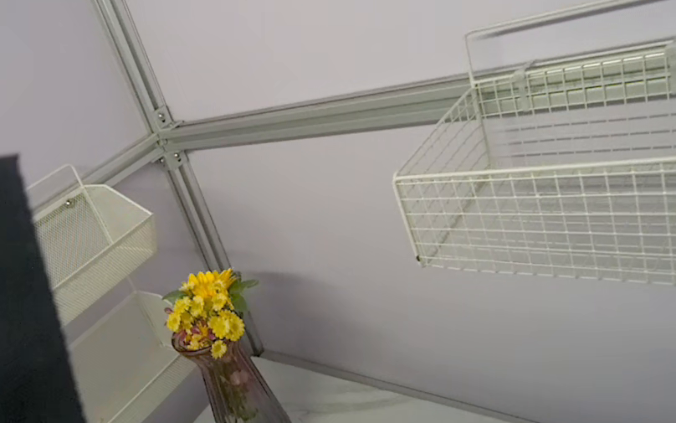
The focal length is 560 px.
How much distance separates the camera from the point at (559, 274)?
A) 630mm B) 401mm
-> A
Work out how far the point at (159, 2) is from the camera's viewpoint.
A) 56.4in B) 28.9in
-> B
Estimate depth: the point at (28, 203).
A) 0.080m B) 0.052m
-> A
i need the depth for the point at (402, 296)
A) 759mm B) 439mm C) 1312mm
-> A
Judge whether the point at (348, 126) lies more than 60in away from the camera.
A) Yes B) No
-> B
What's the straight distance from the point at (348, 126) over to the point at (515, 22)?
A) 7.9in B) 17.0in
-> A
